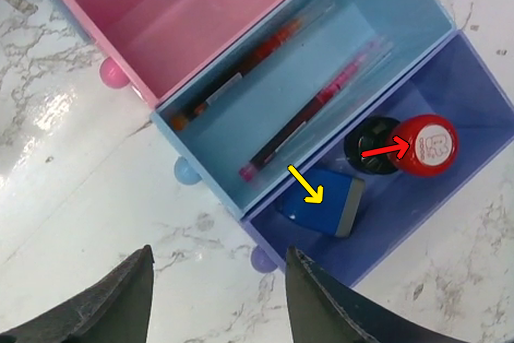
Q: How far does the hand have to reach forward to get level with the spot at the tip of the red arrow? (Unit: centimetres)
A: 9.8
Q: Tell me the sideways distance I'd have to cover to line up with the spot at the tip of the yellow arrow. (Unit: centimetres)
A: right by 6.7
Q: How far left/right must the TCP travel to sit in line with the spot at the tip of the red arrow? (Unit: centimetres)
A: right by 10.6
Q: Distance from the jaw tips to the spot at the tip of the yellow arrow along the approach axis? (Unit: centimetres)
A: 10.6
